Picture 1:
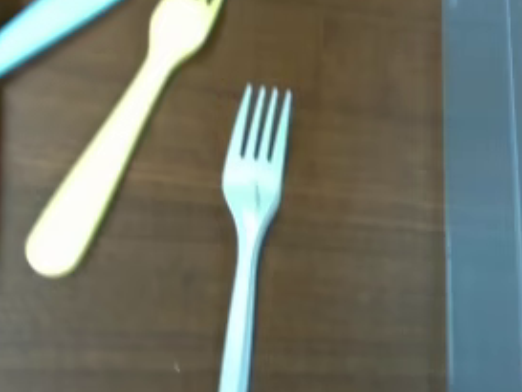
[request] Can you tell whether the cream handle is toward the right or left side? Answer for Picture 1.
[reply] left
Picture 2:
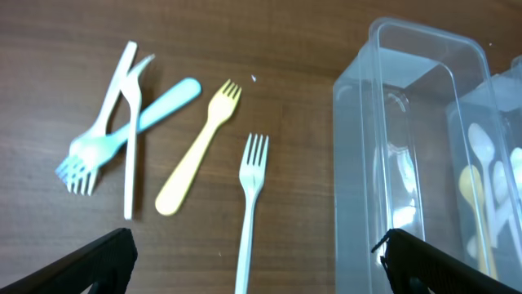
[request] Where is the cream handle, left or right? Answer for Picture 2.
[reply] left
